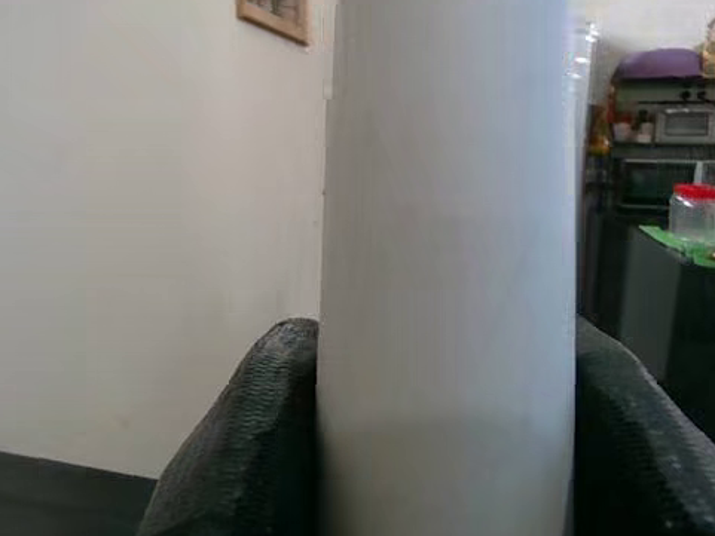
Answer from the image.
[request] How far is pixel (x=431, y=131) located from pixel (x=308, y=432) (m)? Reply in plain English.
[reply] The estimated distance from pixel (x=308, y=432) to pixel (x=431, y=131) is 0.037 m.
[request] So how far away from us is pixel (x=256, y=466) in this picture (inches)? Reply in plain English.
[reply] From the viewpoint of this photo, pixel (x=256, y=466) is 2.5 in away.
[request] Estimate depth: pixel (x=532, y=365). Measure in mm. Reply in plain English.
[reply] The camera sees pixel (x=532, y=365) at a depth of 64 mm.
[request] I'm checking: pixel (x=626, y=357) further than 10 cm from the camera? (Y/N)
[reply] N
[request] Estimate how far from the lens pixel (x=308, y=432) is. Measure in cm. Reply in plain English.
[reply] In camera coordinates, pixel (x=308, y=432) has a depth of 7.1 cm.
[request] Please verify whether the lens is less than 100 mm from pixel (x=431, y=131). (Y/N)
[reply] Y
